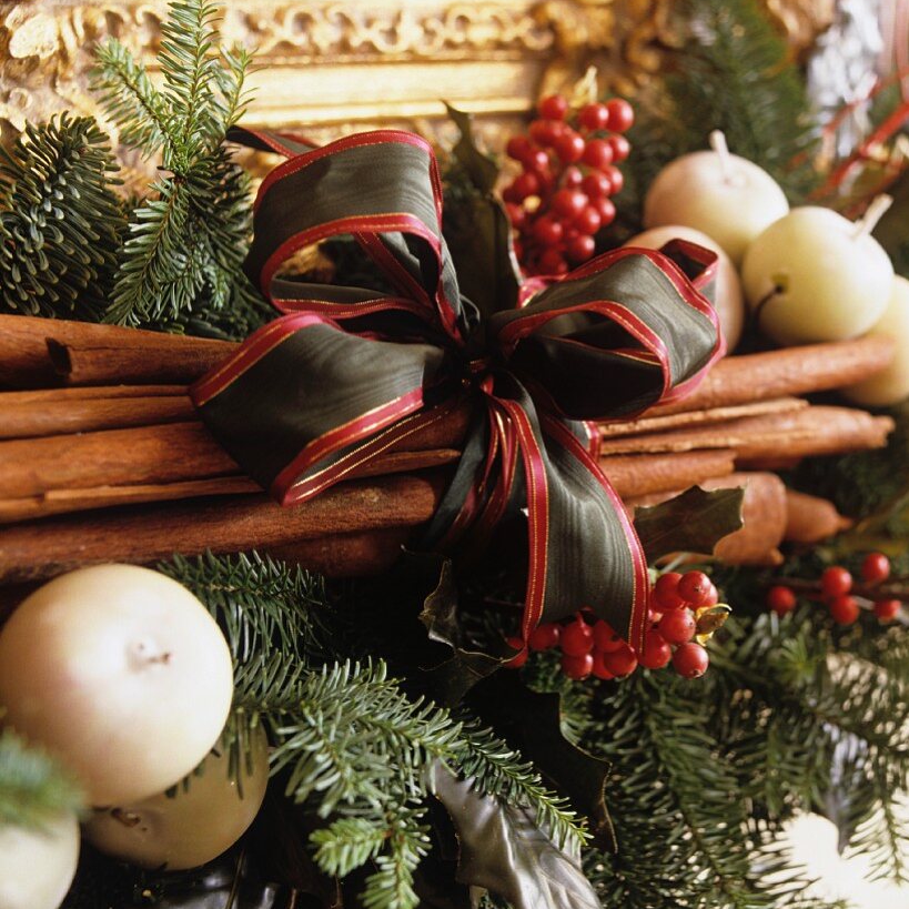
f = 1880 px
quick check: the pine needle sprig at <190, 172> or the cinnamon stick at <769, 435> closer to cam? -> the pine needle sprig
quick check: the red berry cluster at <615, 650> or the spot at pixel <213, 663> closer to cam? -> the spot at pixel <213, 663>
quick check: the spot at pixel <746, 698> or the spot at pixel <246, 579> closer to cam? -> the spot at pixel <246, 579>
